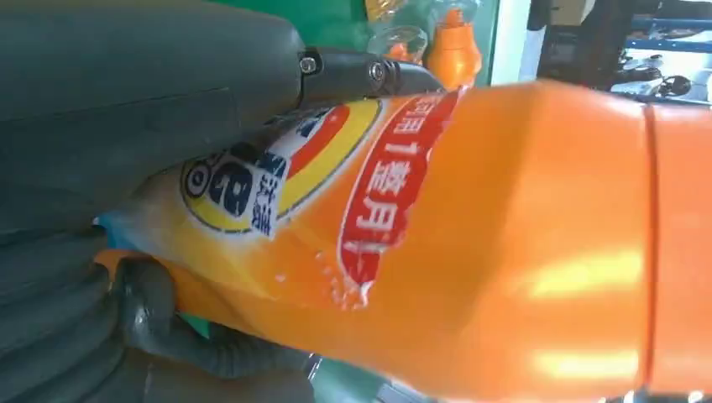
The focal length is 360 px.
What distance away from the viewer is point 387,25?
14.62 inches

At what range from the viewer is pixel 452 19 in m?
0.43

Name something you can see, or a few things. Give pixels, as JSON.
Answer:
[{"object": "bottle", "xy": [504, 253]}]

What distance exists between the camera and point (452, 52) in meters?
0.43

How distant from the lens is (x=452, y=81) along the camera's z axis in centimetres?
44.3
